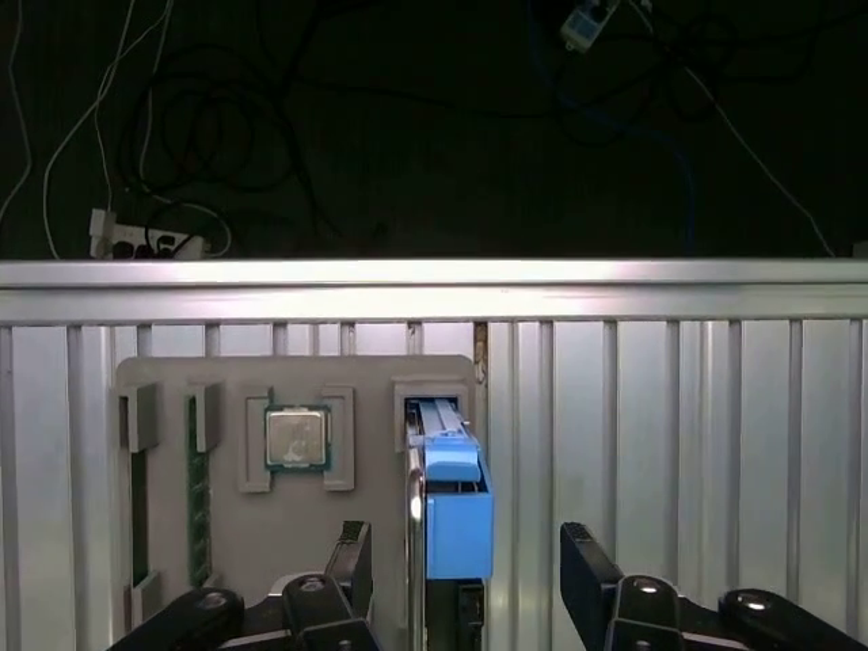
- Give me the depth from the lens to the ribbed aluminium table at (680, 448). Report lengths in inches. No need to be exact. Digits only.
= 13
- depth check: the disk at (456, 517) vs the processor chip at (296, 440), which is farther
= processor chip
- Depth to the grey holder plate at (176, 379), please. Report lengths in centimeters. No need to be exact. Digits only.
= 30
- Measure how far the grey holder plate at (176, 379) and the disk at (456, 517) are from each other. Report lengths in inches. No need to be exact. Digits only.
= 8
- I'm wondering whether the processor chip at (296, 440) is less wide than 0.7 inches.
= no
